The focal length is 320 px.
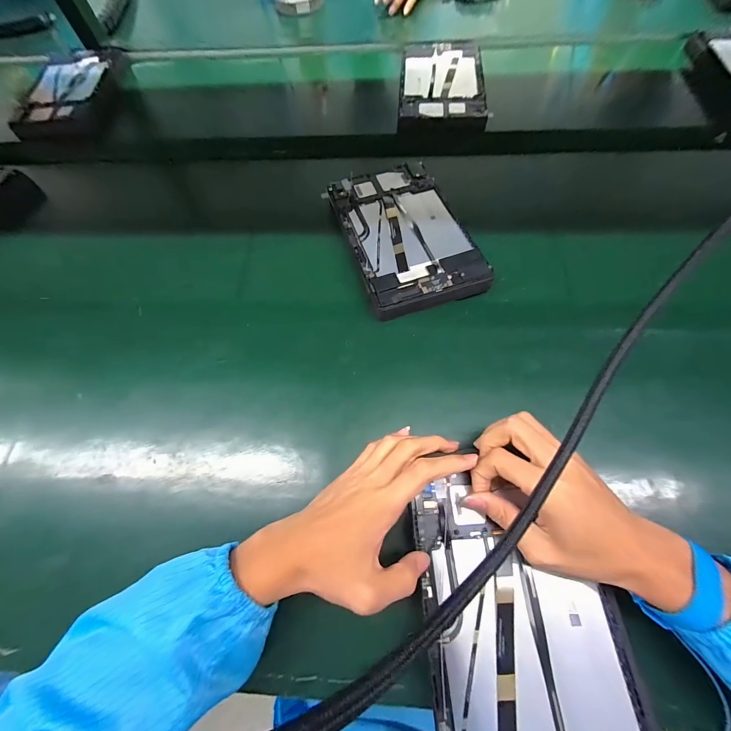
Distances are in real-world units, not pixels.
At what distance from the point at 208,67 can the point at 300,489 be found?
3.418 feet

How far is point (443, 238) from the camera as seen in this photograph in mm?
420

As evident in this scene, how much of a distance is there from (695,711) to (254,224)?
3.697 ft

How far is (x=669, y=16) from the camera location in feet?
2.325

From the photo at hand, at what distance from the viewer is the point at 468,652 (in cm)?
25.1

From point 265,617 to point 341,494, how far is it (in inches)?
4.07

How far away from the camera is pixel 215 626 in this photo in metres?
0.233

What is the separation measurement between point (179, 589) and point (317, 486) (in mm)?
138

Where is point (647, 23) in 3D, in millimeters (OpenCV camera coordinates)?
(656, -795, 742)

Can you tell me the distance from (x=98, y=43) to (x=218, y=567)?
102.8 centimetres

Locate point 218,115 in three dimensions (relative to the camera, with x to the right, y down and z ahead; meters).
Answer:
(-0.400, -0.681, 0.871)

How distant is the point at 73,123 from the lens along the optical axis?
604 mm

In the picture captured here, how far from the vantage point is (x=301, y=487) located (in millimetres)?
333

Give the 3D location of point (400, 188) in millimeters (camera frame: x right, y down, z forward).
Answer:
(51, -259, 465)

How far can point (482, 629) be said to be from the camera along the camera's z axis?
0.256 metres

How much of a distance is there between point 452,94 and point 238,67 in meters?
0.609

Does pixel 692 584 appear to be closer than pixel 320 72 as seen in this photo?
Yes

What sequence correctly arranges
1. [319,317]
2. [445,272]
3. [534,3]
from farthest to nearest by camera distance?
[534,3] > [319,317] > [445,272]

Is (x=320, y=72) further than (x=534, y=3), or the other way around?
(x=320, y=72)

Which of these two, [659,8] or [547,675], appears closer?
[547,675]

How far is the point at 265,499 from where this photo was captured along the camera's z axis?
0.329 meters

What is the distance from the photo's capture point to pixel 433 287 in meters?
0.383

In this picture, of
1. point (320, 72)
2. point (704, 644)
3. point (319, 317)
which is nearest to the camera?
point (704, 644)
